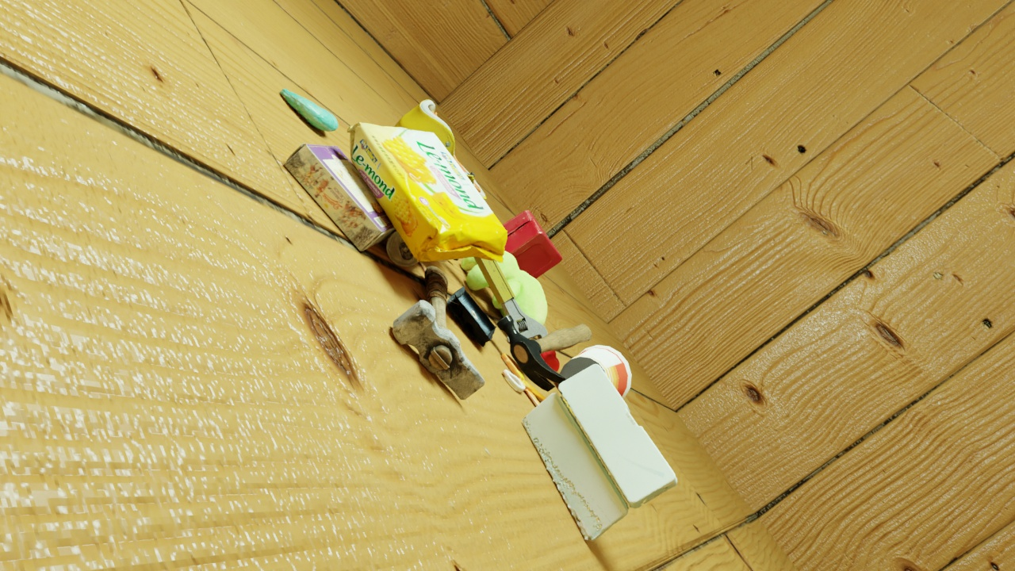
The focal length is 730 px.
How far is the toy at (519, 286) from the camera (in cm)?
136.9
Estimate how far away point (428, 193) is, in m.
0.976
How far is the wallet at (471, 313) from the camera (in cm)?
111.4
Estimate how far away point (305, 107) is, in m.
1.161
